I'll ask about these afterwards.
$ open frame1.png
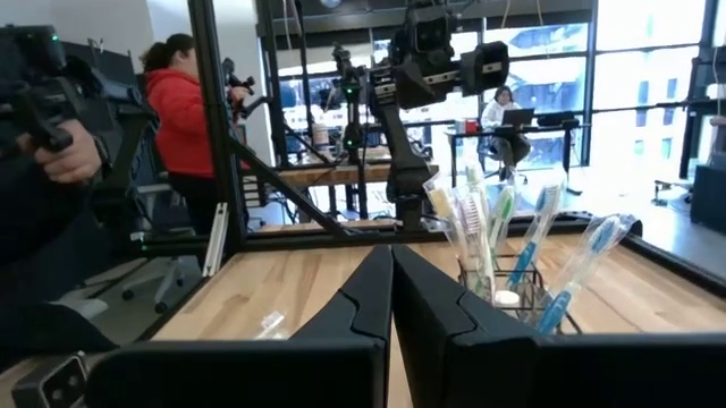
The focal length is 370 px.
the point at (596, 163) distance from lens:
14.1 ft
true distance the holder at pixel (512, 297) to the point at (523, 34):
15.1 ft
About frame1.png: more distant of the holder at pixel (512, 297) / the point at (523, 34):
The point at (523, 34)
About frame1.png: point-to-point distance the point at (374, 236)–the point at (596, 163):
14.8 ft
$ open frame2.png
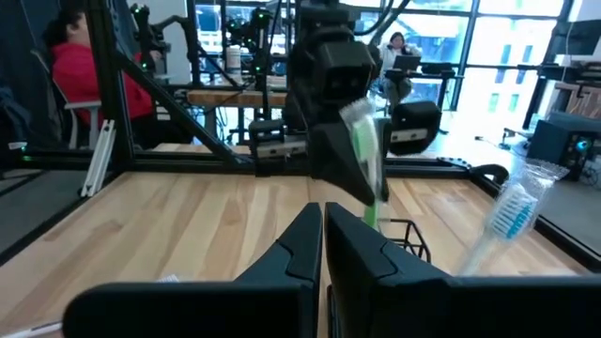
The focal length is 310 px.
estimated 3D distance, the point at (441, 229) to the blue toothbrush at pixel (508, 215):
1.1 ft
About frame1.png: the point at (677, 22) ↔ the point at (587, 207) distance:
8.1 ft
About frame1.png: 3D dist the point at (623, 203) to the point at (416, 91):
11.9 ft
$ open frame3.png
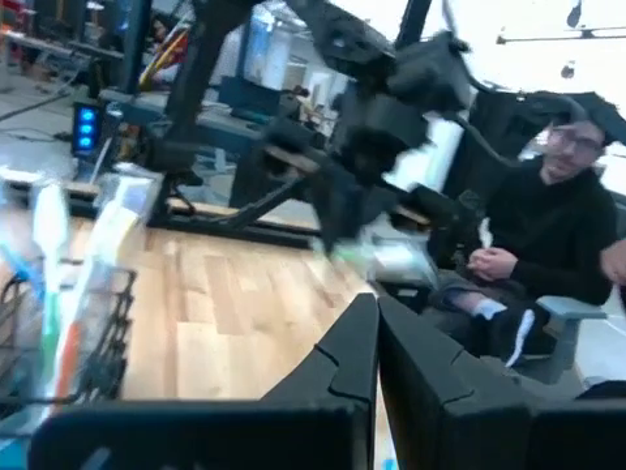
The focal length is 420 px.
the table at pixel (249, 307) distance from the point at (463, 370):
1.6 ft
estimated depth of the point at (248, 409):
0.1 ft
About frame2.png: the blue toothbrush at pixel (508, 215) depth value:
0.5 ft
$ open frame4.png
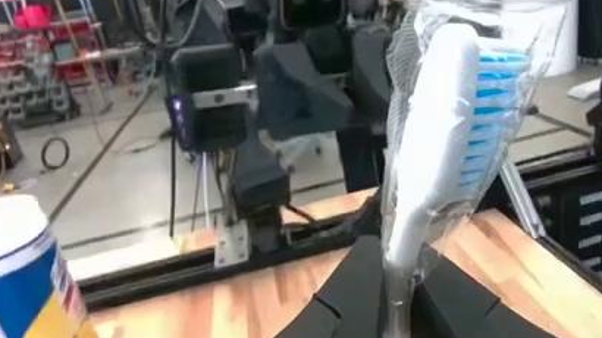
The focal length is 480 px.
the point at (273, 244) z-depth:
2.3 ft
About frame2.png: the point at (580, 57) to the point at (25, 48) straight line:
16.5 ft
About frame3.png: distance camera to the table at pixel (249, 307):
1.8 ft
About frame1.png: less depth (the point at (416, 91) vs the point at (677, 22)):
The point at (416, 91)
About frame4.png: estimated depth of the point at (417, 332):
0.3 ft
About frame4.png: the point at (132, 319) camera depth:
2.2 ft
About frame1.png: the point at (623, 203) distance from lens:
10.9 ft
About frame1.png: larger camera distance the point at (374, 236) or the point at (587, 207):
The point at (587, 207)
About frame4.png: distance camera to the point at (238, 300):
2.1 ft
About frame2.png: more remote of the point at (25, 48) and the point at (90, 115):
The point at (25, 48)
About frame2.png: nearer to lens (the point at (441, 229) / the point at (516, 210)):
The point at (516, 210)
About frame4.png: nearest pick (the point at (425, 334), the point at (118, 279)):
The point at (425, 334)
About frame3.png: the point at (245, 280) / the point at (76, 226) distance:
0.9 ft
